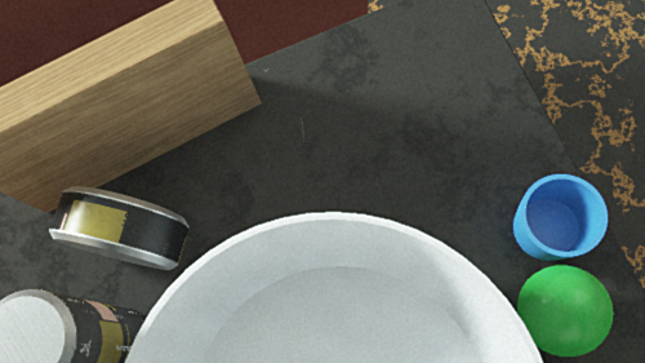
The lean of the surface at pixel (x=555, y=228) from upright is 90 deg.
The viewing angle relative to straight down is 16 deg.
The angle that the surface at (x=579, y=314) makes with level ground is 9 deg.
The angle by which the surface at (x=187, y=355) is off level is 76 deg.
